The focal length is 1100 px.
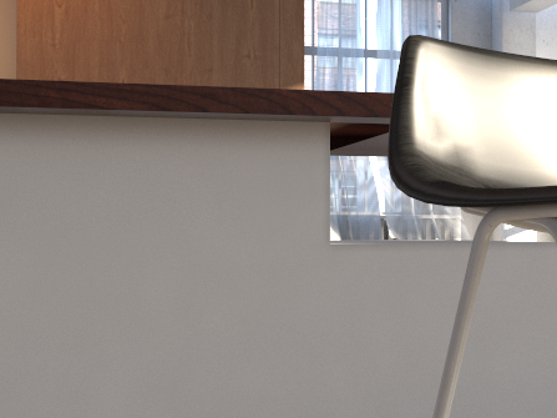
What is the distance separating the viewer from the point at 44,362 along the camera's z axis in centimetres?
218

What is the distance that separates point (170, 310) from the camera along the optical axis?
7.29ft

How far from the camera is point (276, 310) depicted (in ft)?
7.42

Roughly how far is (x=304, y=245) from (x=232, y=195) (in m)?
0.18

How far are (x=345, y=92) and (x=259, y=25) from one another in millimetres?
2293

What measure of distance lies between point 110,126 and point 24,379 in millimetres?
508

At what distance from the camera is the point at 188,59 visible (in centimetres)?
435

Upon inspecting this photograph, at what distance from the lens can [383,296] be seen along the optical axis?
2298 mm

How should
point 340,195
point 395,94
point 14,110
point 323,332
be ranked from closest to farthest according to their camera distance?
point 395,94
point 14,110
point 323,332
point 340,195

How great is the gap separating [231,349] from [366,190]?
11308 millimetres

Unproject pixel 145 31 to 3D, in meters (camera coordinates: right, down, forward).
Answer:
(-0.50, -0.68, 4.32)

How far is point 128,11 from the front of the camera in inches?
170

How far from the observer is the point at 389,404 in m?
2.30

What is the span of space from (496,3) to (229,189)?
12.6 m

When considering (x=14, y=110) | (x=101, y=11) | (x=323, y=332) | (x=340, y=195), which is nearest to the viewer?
(x=14, y=110)

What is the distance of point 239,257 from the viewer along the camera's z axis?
225 centimetres

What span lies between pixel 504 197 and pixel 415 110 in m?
0.13

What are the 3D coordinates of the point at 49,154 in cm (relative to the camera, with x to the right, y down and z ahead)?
(-43, -10, 219)

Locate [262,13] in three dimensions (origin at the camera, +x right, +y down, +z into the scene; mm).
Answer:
(-61, -771, 4398)

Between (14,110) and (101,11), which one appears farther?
(101,11)

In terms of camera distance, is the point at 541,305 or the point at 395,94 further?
the point at 541,305

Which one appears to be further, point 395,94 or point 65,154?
point 65,154

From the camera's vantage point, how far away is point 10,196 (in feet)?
7.14
